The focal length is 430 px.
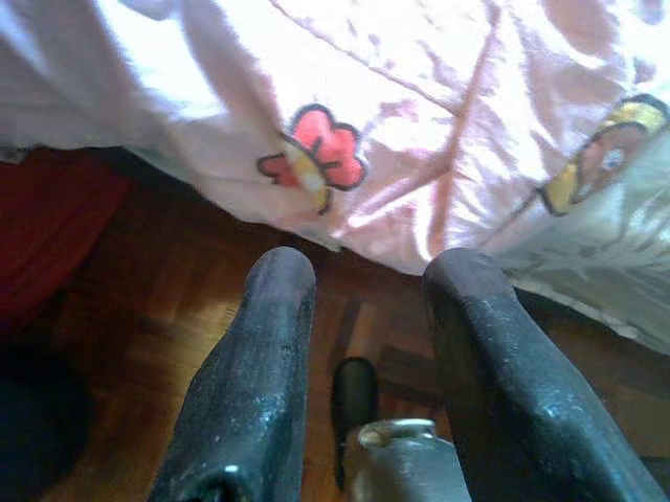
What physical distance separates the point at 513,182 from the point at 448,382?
0.188m

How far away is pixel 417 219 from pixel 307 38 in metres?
0.133

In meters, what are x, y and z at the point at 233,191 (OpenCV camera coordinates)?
(-0.077, -0.046, 0.316)

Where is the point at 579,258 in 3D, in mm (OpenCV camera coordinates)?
(199, 4, 346)

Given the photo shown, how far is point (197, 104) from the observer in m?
0.270

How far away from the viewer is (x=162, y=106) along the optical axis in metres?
0.269

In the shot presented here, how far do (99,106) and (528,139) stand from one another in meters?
0.284

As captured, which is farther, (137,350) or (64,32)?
(137,350)

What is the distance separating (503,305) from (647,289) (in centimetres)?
37.3

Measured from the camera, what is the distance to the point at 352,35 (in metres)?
0.265

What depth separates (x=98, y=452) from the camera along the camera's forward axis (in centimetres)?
65.1

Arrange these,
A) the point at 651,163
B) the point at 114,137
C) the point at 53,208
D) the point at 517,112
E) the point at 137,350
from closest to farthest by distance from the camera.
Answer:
the point at 517,112
the point at 651,163
the point at 114,137
the point at 53,208
the point at 137,350

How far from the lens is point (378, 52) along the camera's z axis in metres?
0.266

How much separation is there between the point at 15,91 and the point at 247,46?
0.638 ft

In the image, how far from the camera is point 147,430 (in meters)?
0.655

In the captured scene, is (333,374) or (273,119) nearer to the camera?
(273,119)

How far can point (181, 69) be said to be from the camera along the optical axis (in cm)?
26.4

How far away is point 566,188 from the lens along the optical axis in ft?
0.804

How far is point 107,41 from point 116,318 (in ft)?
1.701

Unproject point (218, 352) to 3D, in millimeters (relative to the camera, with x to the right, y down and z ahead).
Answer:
(-19, 16, 67)

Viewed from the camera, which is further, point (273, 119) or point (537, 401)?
point (273, 119)

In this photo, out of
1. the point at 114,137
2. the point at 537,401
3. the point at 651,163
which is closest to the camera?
the point at 537,401

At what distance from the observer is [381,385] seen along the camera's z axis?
0.667 meters
